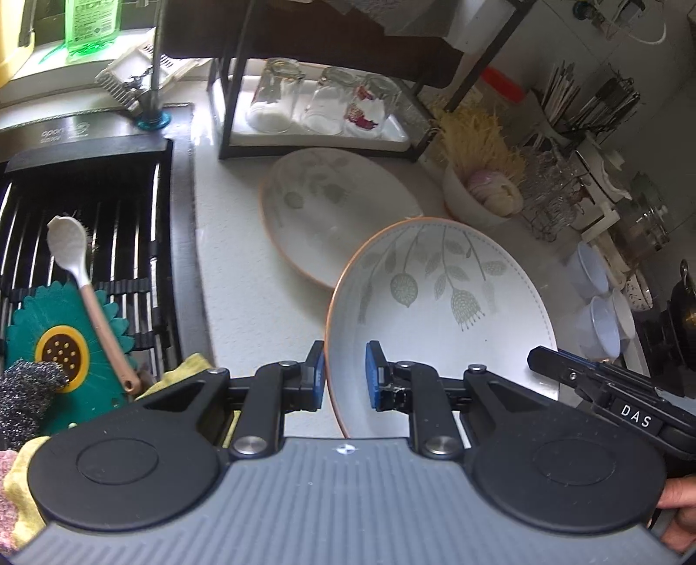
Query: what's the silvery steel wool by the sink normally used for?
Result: it's used for scrubbing stuck-on food off pots and pans.
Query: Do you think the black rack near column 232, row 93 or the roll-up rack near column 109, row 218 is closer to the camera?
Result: the black rack
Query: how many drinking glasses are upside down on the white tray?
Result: three glasses
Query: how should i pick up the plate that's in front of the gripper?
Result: hold it firmly but gently by the rim and don't knock it on anything, since it could chip or break.
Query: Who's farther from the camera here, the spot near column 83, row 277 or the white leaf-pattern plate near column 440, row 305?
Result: the spot near column 83, row 277
